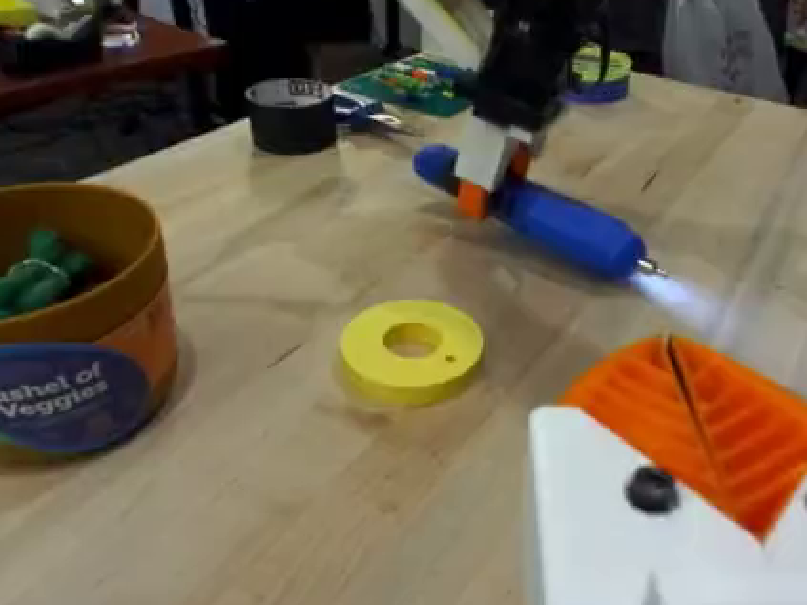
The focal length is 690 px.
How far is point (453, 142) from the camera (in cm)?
73.6
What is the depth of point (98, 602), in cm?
29.8
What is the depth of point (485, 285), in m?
0.52
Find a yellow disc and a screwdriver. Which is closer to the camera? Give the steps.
Yellow disc: at (413, 340), depth ≈ 45.0 cm
Screwdriver: at (565, 226), depth ≈ 52.3 cm
Comparison: 45.0 < 52.3
Closer: yellow disc
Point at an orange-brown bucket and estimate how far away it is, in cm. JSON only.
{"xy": [42, 382], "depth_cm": 31.6}
